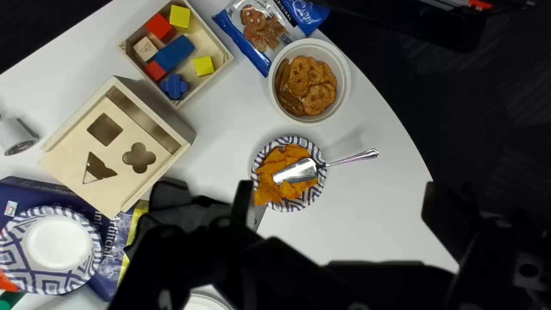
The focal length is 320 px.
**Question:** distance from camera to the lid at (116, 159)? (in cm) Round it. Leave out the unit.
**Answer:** 45

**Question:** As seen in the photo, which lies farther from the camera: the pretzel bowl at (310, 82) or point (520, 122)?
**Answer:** point (520, 122)

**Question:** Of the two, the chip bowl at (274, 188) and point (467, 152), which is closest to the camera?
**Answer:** chip bowl at (274, 188)

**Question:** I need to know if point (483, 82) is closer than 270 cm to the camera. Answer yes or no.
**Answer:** Yes

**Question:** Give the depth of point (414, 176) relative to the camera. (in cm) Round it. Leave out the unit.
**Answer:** 65

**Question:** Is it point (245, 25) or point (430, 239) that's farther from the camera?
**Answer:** point (430, 239)

